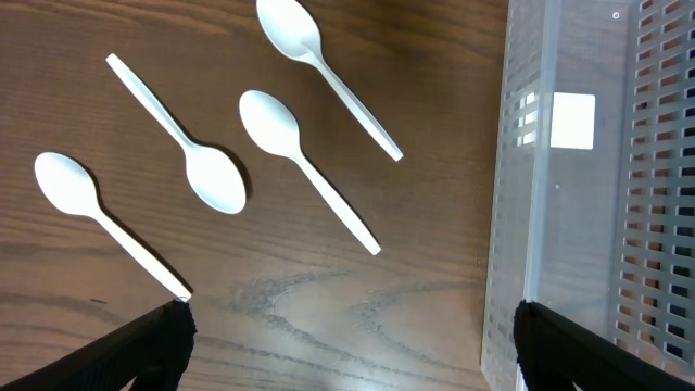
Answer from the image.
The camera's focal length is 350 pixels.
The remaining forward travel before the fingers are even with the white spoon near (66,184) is 18.7 centimetres.
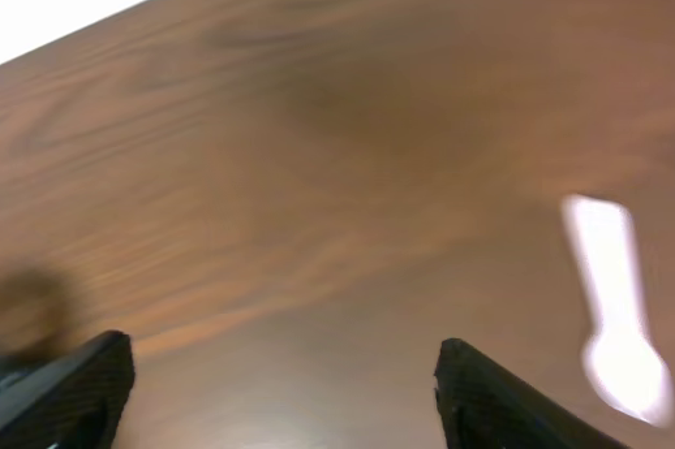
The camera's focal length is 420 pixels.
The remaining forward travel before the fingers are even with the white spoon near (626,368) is 16.3 centimetres.
